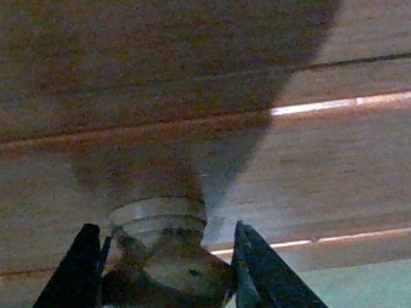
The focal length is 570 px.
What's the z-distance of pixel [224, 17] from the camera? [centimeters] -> 6.1 cm.
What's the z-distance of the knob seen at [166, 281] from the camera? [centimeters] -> 9.0 cm.
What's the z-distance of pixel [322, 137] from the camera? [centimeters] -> 9.0 cm.
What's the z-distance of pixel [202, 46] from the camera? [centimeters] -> 6.4 cm.
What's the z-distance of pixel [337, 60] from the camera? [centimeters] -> 7.3 cm.
